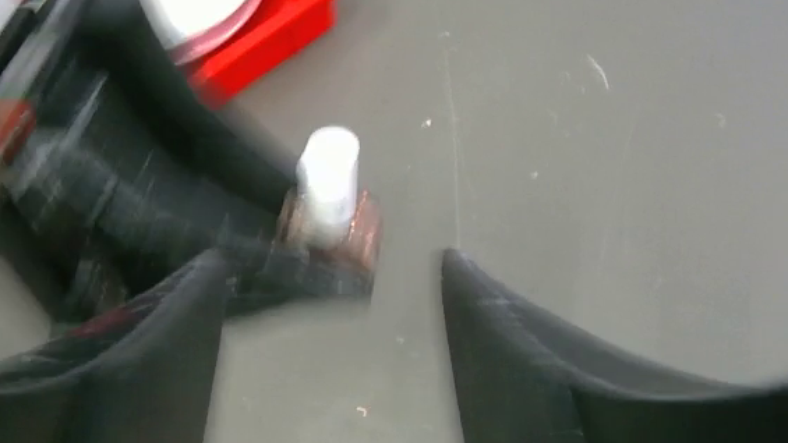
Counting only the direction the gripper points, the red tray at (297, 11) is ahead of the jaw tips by 14.8 inches.
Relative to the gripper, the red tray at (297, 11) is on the left.
